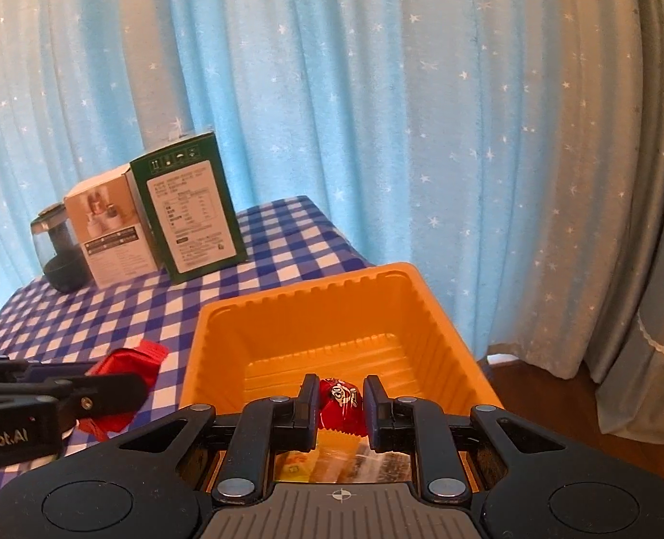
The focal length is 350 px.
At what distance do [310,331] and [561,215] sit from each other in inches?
35.60

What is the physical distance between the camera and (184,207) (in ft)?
1.592

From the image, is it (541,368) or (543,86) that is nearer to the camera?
(543,86)

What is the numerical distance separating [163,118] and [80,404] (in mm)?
712

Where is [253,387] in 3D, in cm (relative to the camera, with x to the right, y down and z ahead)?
(-7.7, 11.3, 33.2)

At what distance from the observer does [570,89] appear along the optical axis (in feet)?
2.314

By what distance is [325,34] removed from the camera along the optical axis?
68.7 centimetres

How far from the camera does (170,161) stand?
451 millimetres

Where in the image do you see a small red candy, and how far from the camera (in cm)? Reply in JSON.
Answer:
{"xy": [342, 400], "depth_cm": 12.4}

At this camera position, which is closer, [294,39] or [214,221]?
[214,221]

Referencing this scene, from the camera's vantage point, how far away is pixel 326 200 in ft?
2.794

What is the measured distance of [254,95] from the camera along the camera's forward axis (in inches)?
27.06

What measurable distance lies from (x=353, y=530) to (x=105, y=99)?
1.000 m

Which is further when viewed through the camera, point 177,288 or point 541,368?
point 541,368

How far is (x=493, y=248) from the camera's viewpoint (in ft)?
3.008

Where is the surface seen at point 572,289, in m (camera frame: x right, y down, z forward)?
(0.762, 0.051, 0.963)

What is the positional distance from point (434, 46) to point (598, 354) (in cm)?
112.8

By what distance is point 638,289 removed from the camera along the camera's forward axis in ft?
2.670
